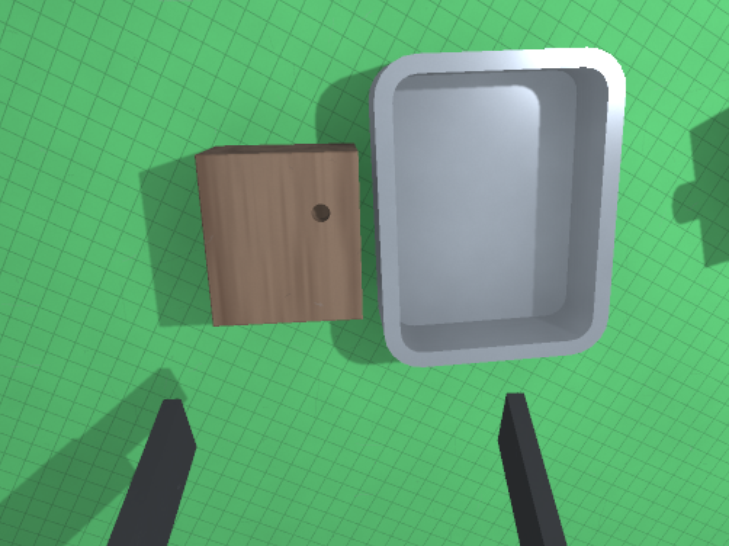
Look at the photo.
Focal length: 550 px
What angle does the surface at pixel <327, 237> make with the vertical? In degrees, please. ~90 degrees.
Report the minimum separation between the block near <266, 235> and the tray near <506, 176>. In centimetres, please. ~0.7 cm.
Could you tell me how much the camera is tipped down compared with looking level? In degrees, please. ~72 degrees.
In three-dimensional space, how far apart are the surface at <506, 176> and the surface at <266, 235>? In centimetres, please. ~11.6 cm.
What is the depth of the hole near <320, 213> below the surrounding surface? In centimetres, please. ~0.8 cm.
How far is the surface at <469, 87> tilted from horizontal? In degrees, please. ~0 degrees.
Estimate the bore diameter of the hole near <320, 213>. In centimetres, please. ~0.7 cm.
